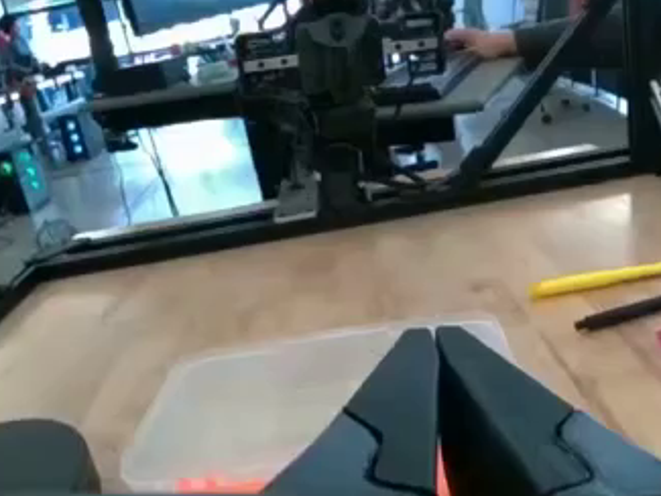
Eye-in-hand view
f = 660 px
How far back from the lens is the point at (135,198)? 340.1 cm.
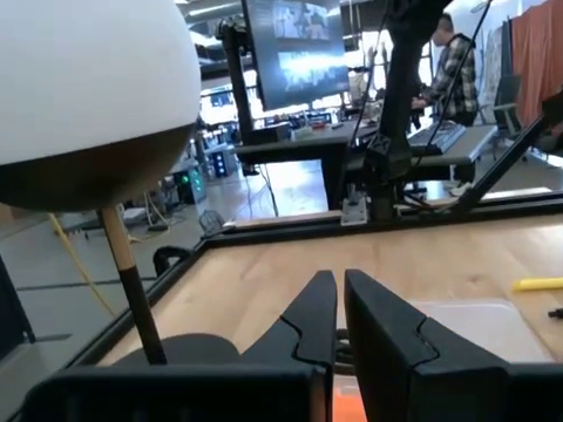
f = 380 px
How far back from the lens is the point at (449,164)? 91.6 cm.
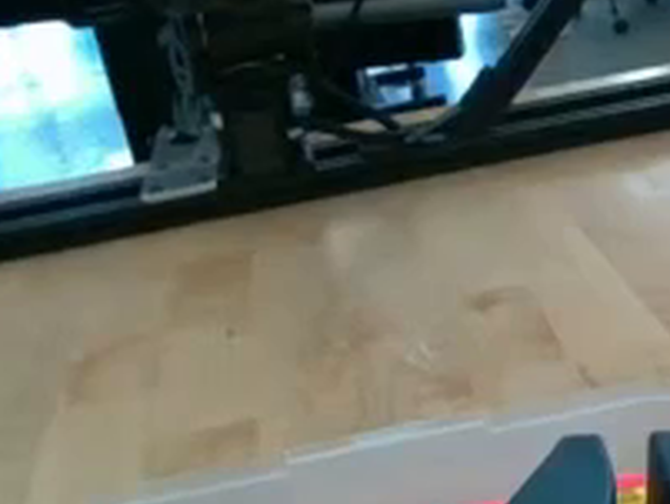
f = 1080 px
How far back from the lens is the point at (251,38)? 71.5 cm.
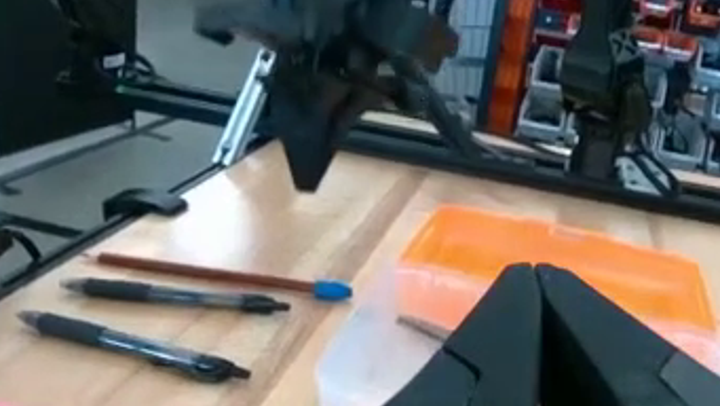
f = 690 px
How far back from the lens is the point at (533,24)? 242.6 cm.
